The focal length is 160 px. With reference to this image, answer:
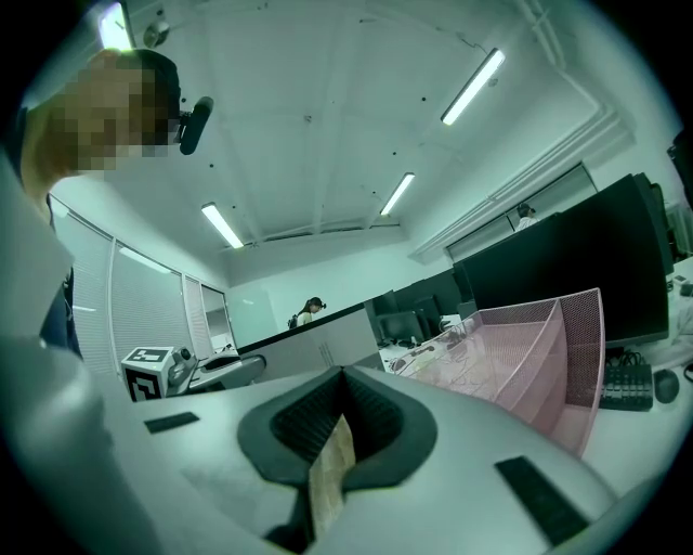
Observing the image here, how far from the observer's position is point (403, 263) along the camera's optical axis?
4230 mm

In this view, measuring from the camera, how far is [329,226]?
3927 mm

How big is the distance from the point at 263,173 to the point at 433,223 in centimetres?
370.3

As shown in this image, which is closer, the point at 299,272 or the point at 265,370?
the point at 265,370

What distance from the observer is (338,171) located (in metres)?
2.497

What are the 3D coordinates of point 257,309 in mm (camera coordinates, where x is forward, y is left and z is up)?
(3097, 1861, -645)

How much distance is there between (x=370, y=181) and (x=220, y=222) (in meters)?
2.713

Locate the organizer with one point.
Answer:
(543, 348)

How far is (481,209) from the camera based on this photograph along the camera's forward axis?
90.73 inches

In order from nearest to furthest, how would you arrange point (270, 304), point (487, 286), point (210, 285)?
1. point (487, 286)
2. point (210, 285)
3. point (270, 304)

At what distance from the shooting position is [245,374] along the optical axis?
164mm

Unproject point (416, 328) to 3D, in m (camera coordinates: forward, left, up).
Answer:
(1.074, -0.486, -0.358)

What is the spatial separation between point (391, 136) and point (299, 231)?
8.978 feet

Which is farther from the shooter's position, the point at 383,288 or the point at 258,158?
the point at 383,288

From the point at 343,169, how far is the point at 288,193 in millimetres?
1073

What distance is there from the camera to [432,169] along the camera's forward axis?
2.869 metres

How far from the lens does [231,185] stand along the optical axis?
2.024 m

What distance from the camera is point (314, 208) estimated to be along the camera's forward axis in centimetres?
312.8
